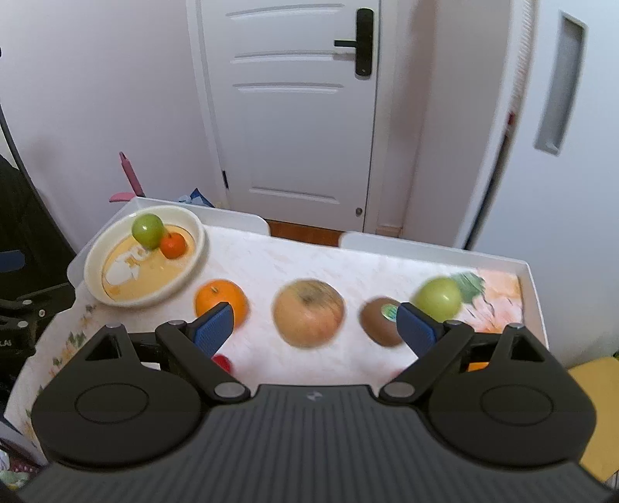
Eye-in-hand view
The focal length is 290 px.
Sorting the kiwi at <377, 321> and the small tangerine at <173, 244> by pixel x in ascending order, which comes first, the small tangerine at <173, 244> or the kiwi at <377, 321>? Return JSON.
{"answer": "the small tangerine"}
Which direction, right or left, must x grow across the image so that the large yellowish apple at <308, 312> gets a smaller x than the small tangerine at <173, 244>? Return JSON.
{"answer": "left"}
Say the white bowl at <92, 271> is blown leftward. Does it drift toward the edge or the middle of the image? Return JSON.
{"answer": "the edge"}
If a hook dragged the white bowl at <92, 271> horizontally until it lined up with the picture's centre, would it move left or right? Return JSON.
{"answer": "right"}
A snug case is made for the large yellowish apple at <308, 312> and another for the small tangerine at <173, 244>. Which case should the gripper reach for to store the large yellowish apple at <308, 312>, the bigger box or the smaller box? Return JSON.
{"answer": "the bigger box"}
